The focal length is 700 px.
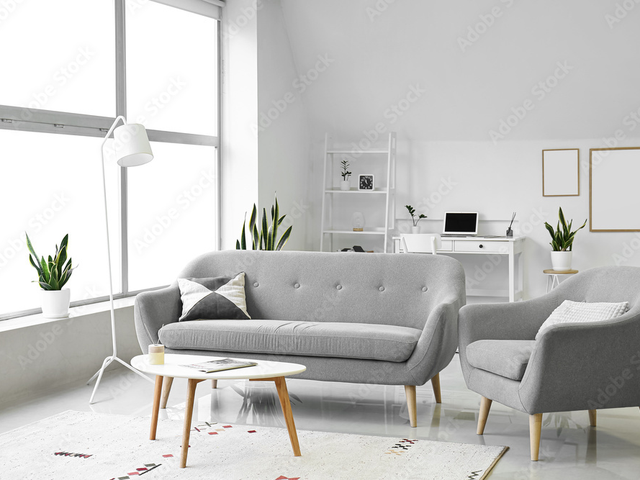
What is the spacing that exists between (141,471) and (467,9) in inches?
188

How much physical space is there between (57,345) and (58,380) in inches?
8.2

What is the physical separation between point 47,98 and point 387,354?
2735 mm

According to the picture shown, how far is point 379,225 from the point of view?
24.1ft

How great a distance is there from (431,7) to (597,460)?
171 inches

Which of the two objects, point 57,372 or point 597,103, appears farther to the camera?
point 597,103

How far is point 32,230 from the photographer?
14.4ft

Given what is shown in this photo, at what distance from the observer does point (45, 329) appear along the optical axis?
4117mm

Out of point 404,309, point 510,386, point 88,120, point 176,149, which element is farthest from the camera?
point 176,149

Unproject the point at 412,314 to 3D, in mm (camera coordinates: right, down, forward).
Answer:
(511, 412, 3837)

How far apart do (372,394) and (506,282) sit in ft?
11.0

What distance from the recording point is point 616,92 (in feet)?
20.4

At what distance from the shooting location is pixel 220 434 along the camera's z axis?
319cm

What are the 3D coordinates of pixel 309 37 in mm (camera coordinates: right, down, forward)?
(-94, -1905, 6585)

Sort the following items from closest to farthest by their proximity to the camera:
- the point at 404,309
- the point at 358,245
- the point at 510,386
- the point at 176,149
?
the point at 510,386
the point at 404,309
the point at 176,149
the point at 358,245

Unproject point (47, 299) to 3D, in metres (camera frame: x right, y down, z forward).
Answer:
(-1.62, 0.35, 4.18)

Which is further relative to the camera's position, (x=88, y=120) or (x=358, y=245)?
(x=358, y=245)

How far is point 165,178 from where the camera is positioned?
5.62 metres

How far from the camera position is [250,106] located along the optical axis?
613 cm

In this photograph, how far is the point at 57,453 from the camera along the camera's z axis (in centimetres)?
295

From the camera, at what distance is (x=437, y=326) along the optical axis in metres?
3.33

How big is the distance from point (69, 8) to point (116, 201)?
133 centimetres

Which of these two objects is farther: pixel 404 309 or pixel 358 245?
pixel 358 245
